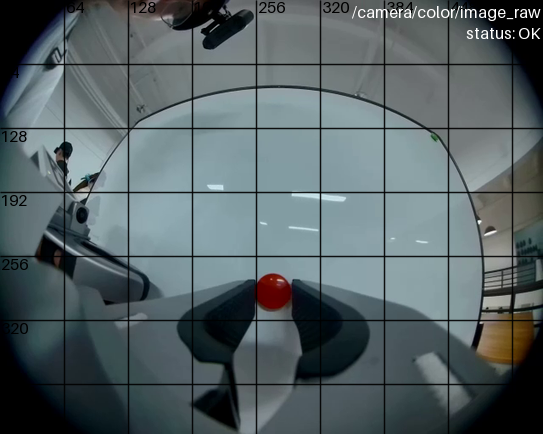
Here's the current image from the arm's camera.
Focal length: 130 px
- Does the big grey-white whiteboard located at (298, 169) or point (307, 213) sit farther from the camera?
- The big grey-white whiteboard located at (298, 169)
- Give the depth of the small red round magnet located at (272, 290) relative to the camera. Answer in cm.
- 10.4 cm
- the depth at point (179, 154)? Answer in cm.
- 20.0 cm
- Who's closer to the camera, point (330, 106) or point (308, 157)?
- Point (308, 157)
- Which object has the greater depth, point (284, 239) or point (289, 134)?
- Point (289, 134)
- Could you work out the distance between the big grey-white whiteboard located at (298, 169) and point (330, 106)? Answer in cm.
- 24.3 cm
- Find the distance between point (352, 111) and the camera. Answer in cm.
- 23.6 cm
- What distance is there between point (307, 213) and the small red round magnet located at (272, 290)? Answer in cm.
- 9.0 cm
